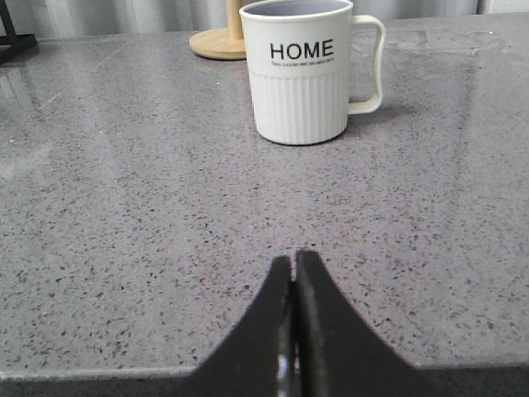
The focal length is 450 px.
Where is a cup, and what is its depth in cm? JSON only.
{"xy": [297, 37], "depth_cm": 30.7}
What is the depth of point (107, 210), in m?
0.29
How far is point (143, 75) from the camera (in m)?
0.53
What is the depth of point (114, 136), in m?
0.38
